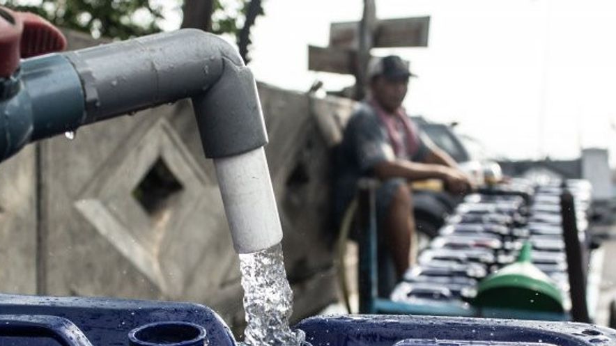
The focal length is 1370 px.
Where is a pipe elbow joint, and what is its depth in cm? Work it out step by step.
Position in the image: (228, 104)
Opposite edges: (218, 36), (233, 154)
Span in pixels = √((233 - 218)² + (154 - 36)²) = 119 px
Actual span ≈ 8.3 cm
Distance from the camera = focal length · actual span / span in pixels = 1370 · 8.3 / 119 = 95.6 cm
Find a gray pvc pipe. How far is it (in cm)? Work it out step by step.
Position in the image: (212, 113)
Opposite edges: (125, 41), (281, 237)
Span in pixels = √((281 - 125)² + (237 - 41)²) = 251 px
Actual span ≈ 17.0 cm
Distance from the camera = focal length · actual span / span in pixels = 1370 · 17.0 / 251 = 92.8 cm
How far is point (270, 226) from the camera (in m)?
0.938
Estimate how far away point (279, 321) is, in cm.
96.8
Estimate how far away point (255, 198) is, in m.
0.937
